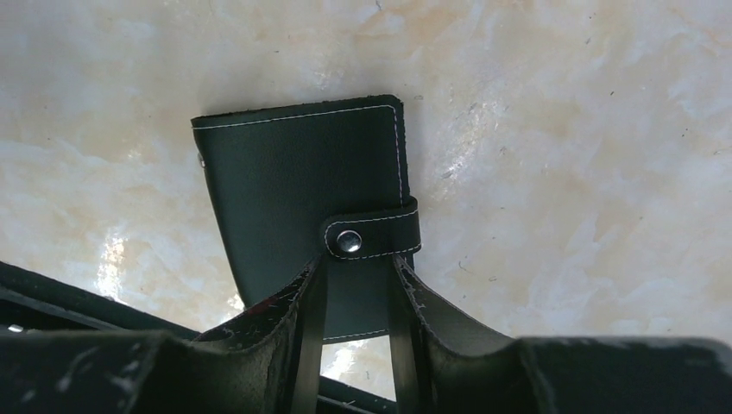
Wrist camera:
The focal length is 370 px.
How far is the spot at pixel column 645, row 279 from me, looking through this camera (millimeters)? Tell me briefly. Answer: The z-distance from the camera to the spot at pixel column 645, row 279 is 176mm.
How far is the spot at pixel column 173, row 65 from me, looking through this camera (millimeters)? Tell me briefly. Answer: The z-distance from the camera to the spot at pixel column 173, row 65 is 140mm.
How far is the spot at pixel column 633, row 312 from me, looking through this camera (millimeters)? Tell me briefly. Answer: The z-distance from the camera to the spot at pixel column 633, row 312 is 184mm.
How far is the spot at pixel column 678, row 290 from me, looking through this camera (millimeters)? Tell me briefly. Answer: The z-distance from the camera to the spot at pixel column 678, row 290 is 178mm.
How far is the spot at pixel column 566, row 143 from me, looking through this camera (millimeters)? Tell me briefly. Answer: The z-distance from the camera to the spot at pixel column 566, row 143 is 151mm.
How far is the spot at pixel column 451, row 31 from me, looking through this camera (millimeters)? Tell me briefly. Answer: The z-distance from the camera to the spot at pixel column 451, row 31 is 135mm.
